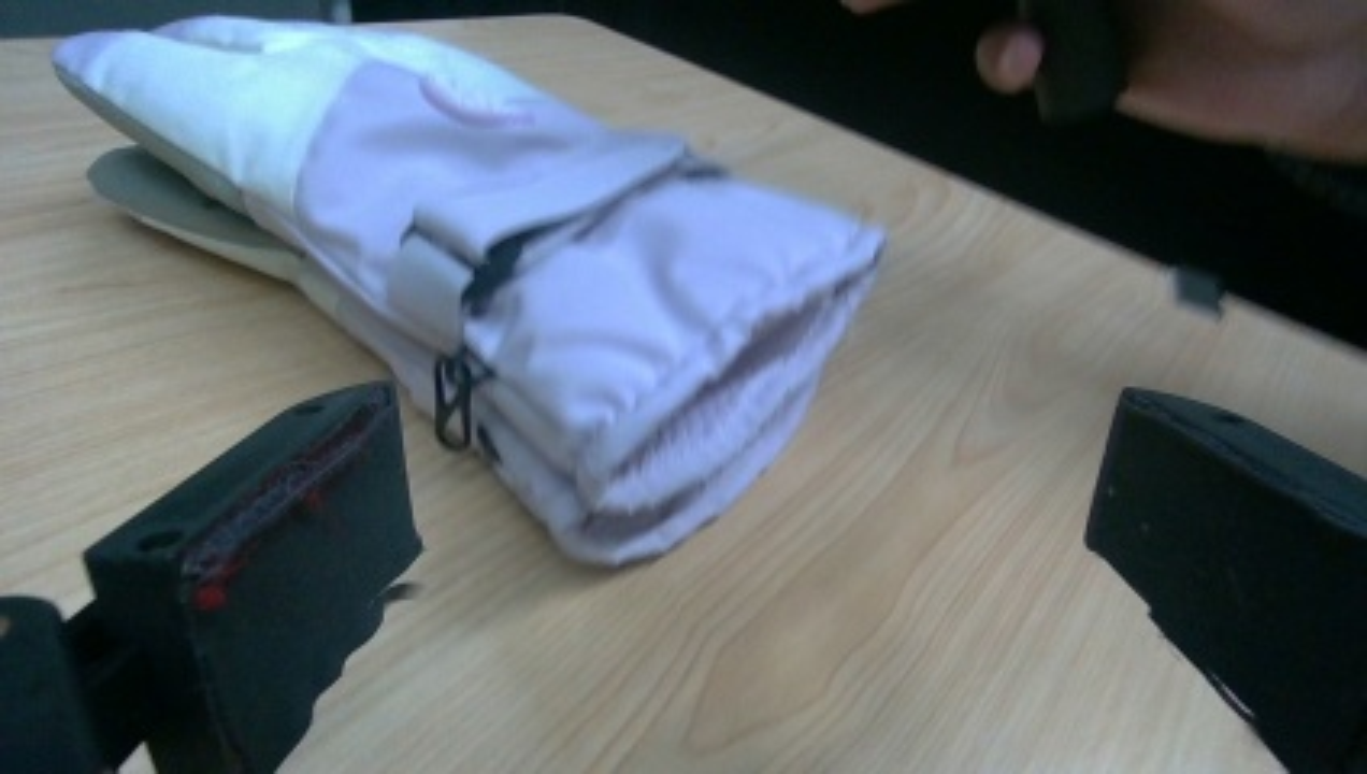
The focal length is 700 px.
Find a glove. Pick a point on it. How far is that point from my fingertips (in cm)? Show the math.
Where the fingertips would meet: at (747, 427), depth ≈ 11.2 cm
Glove: at (601, 298), depth ≈ 15.0 cm
Forward = object depth - fingertip depth = 15.0 - 11.2 = 3.8 cm
Right of the fingertips ≈ -2.8 cm
Down from the fingertips ≈ -2.5 cm
Total distance = sqrt(forward^2 + right^2 + down^2) = sqrt(3.8^2 + (-2.8)^2 + (-2.5)^2) = 5.3 cm
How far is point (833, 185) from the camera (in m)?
0.378
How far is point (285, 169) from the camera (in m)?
0.170
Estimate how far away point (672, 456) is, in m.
0.155
